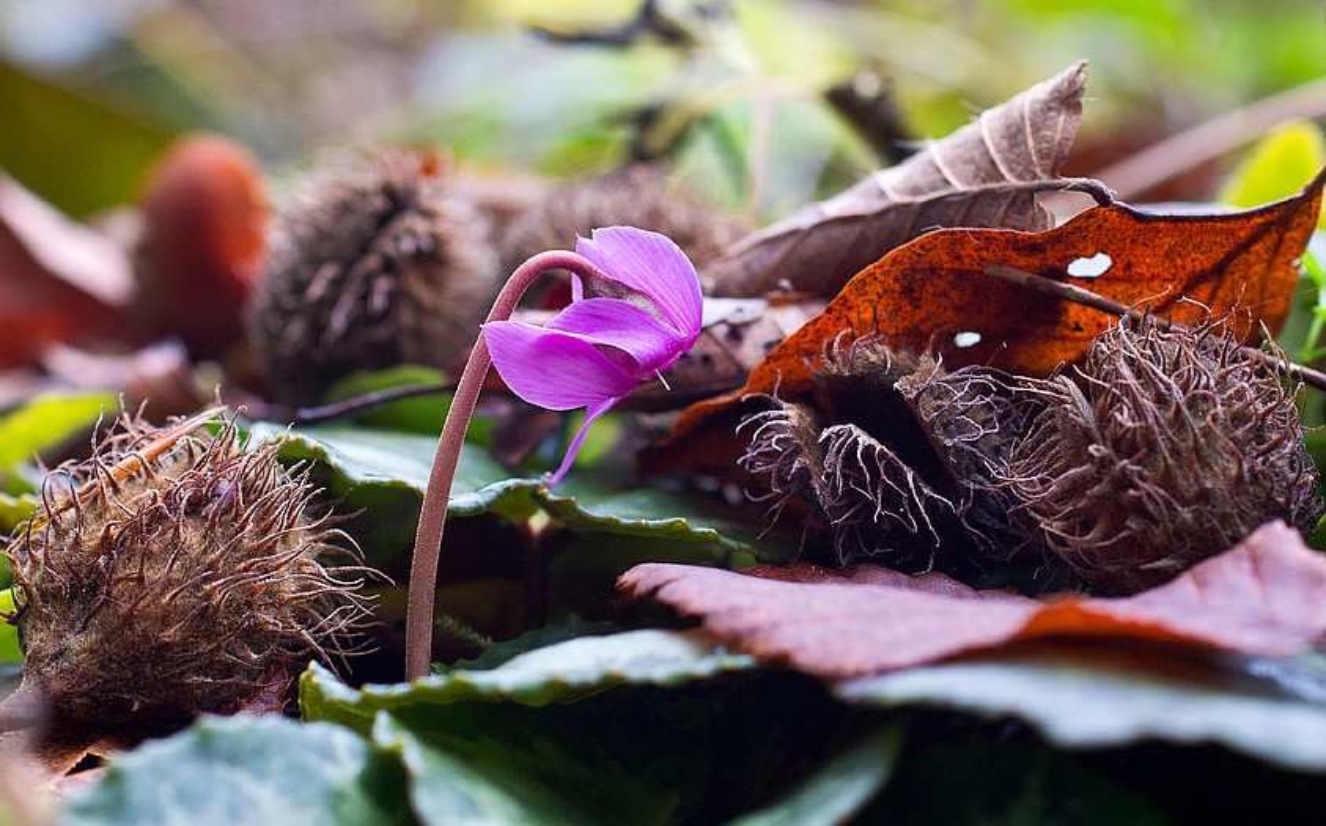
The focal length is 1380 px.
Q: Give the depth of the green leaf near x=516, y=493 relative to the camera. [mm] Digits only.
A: 96
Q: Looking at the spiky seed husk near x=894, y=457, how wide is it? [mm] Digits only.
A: 19
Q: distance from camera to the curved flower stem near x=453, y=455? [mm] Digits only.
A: 84
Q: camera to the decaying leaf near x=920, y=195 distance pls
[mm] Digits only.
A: 103
